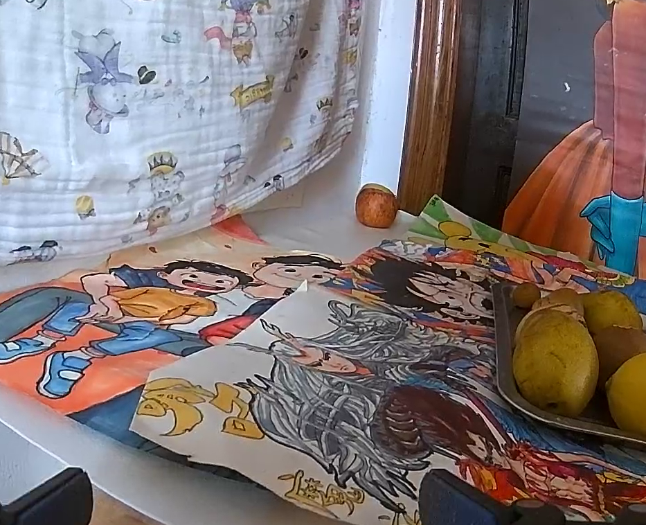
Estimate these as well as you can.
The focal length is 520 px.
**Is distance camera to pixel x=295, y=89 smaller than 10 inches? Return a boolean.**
False

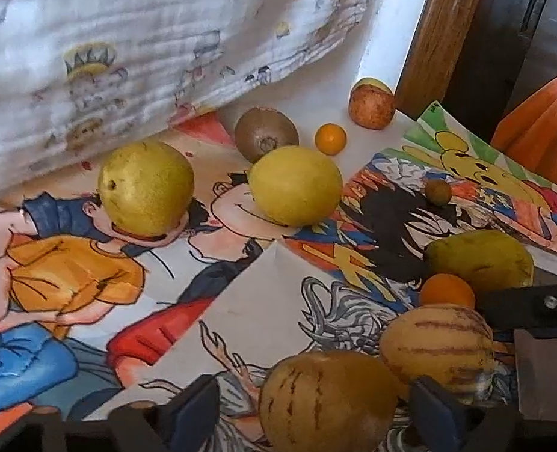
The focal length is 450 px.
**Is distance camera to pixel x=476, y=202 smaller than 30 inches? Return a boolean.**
True

